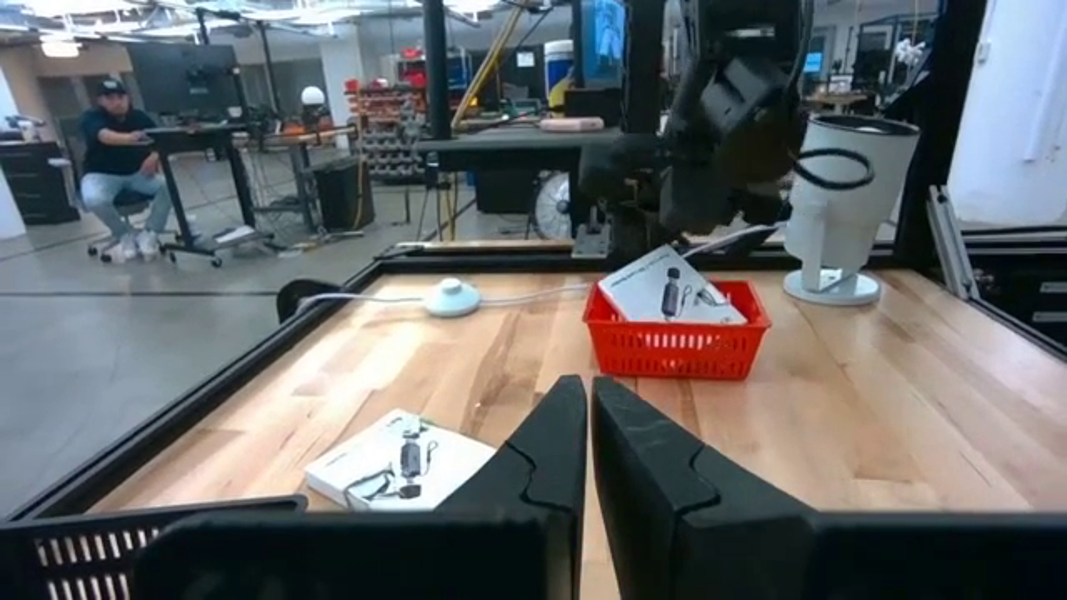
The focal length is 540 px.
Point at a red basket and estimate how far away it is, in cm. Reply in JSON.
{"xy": [642, 349], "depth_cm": 49.0}
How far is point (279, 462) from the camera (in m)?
0.416
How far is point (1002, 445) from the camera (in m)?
0.382
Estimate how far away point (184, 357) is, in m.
2.187
